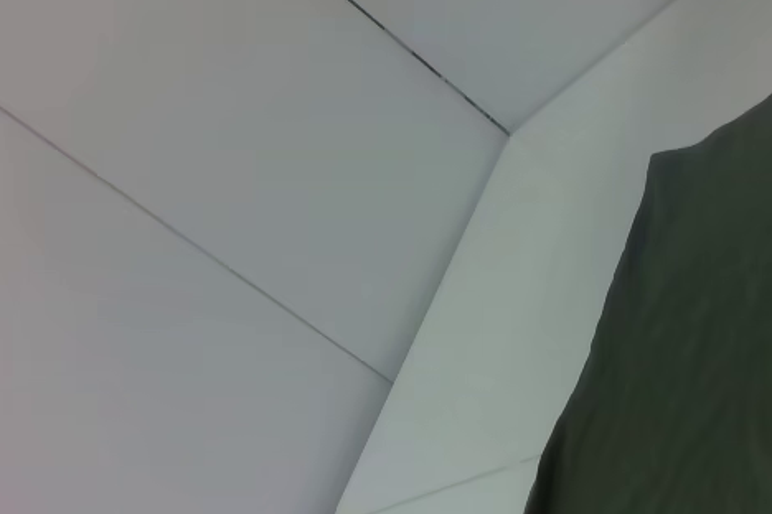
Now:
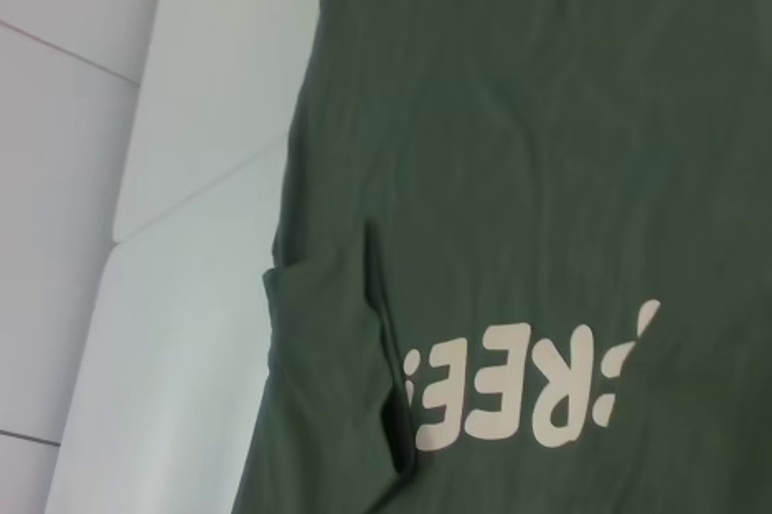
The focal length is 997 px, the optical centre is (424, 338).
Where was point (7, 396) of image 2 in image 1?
out of view
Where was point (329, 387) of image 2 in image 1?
out of view
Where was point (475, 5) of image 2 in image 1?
[764, 377]
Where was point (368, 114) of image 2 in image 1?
[629, 457]
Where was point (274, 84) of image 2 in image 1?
[530, 408]
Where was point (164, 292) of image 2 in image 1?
out of view
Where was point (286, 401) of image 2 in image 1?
out of view
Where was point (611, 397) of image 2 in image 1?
out of view
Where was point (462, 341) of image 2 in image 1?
out of view
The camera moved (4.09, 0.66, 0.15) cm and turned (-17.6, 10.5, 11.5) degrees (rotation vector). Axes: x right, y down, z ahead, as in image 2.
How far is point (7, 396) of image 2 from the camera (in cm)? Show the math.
In image 1: out of view, so can't triangulate
Estimated depth ≈ 96.5 cm
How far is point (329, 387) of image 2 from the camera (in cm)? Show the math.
In image 1: out of view, so can't triangulate
Estimated depth ≈ 56.4 cm
